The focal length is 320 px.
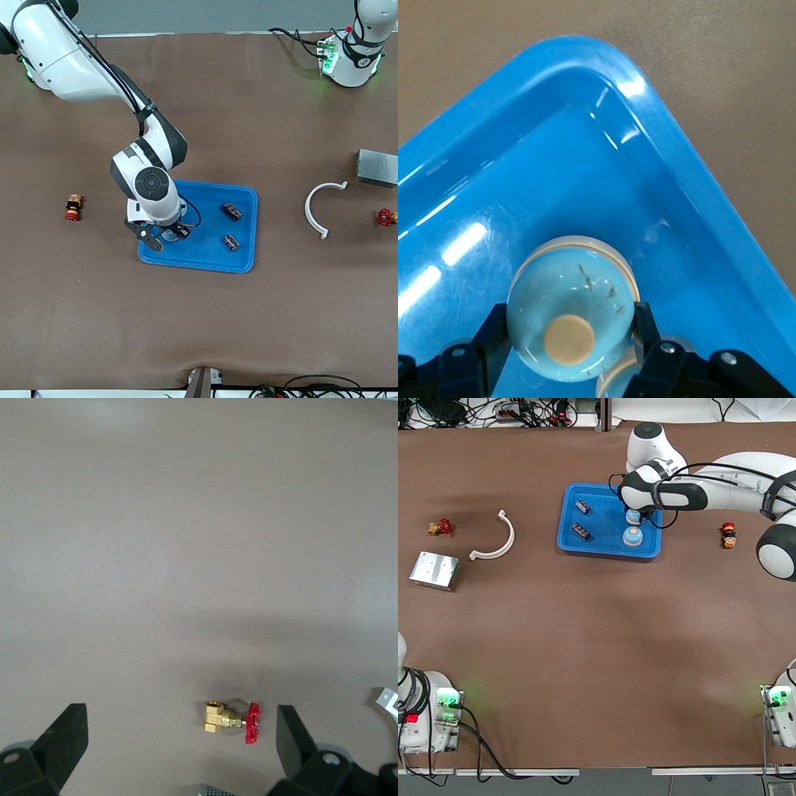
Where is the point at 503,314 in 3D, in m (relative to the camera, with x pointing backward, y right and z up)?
(-0.143, -0.042, -0.052)

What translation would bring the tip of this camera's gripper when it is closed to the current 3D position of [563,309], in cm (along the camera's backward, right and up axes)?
(3.7, 0.0, 1.7)

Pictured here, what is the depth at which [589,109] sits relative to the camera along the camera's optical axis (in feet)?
0.53

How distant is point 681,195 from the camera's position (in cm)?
14.3

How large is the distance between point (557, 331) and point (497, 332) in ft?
0.09

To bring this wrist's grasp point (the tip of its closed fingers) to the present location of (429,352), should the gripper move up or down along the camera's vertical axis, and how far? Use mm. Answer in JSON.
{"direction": "down", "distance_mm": 27}

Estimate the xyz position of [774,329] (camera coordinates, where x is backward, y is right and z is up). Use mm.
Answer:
(-153, 85, -63)

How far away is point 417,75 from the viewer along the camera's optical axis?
0.535 ft

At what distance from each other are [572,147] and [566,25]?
62 mm

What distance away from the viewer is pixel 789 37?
163 millimetres

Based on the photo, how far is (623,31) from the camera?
161 millimetres

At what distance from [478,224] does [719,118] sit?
0.14 m

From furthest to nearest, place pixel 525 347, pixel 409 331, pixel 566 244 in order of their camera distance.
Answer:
1. pixel 409 331
2. pixel 566 244
3. pixel 525 347

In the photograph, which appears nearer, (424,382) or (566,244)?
(424,382)

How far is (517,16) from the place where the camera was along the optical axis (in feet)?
0.53

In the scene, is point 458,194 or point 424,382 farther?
point 458,194

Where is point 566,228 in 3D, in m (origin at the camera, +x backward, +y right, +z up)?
(-0.171, -0.016, -0.016)

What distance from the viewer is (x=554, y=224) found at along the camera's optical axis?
0.17 m

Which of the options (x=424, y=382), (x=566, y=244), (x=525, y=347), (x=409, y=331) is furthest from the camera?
(x=409, y=331)

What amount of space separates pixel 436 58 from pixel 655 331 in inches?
6.57

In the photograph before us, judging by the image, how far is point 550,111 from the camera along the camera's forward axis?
0.16m

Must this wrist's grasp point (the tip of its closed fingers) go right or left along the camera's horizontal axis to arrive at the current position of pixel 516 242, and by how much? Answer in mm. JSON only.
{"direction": "left", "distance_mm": 30}

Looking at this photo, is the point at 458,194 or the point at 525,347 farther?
the point at 458,194

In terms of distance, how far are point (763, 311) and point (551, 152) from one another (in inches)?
5.06

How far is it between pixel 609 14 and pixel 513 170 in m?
0.09

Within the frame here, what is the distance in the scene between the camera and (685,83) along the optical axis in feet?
0.54

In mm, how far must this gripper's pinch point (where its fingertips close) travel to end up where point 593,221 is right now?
51
